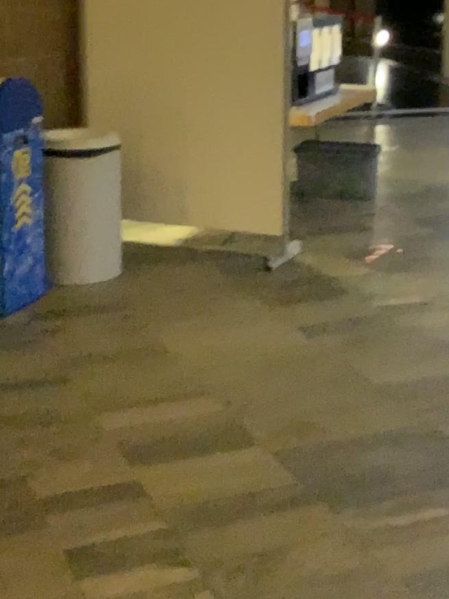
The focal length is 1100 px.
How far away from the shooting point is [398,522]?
10.5 feet

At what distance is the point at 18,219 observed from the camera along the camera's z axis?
4940 millimetres

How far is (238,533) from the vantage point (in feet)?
10.3

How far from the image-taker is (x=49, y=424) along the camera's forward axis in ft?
12.7

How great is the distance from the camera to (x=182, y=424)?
3848mm

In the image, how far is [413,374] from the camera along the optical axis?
14.1ft

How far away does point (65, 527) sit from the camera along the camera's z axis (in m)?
3.18

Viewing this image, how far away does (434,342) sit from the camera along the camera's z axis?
15.0ft
